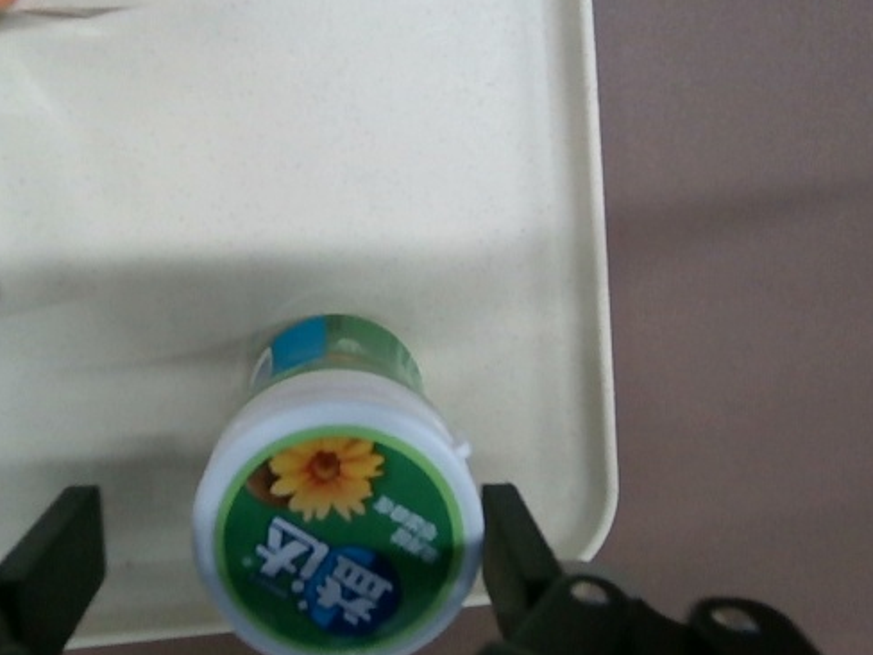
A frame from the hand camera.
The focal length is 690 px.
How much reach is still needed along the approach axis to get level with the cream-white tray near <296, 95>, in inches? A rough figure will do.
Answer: 2in.
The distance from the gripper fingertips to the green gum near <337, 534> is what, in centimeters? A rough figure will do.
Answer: 3cm.
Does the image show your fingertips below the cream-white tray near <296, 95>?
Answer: Yes.
